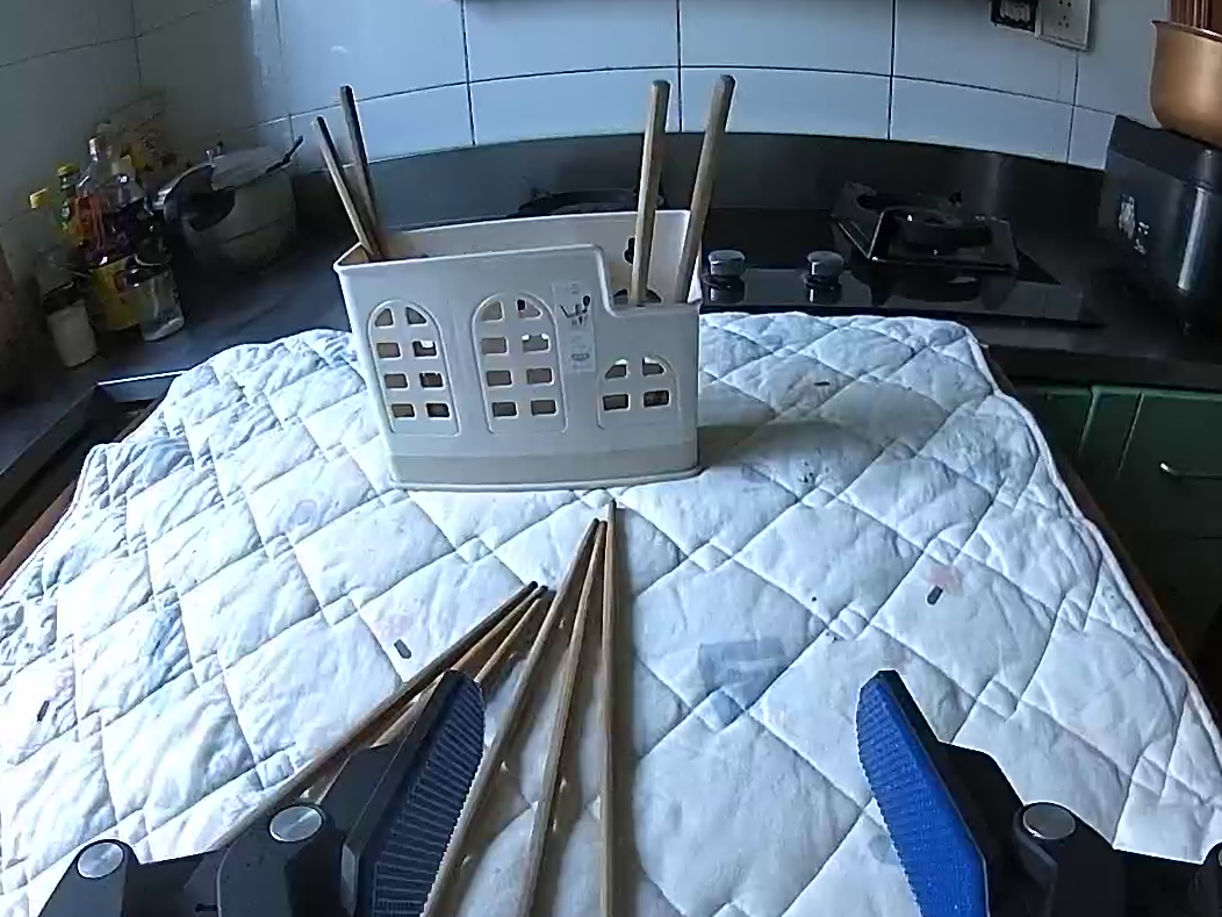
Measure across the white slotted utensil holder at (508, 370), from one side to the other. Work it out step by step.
Physical span ~ 15.7 cm
Edges: (512, 219), (530, 488)
Span in the image = sqrt((530 - 512)**2 + (488 - 219)**2) = 270 px
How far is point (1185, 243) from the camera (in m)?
0.642
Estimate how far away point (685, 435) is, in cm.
40.7
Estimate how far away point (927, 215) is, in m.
0.830
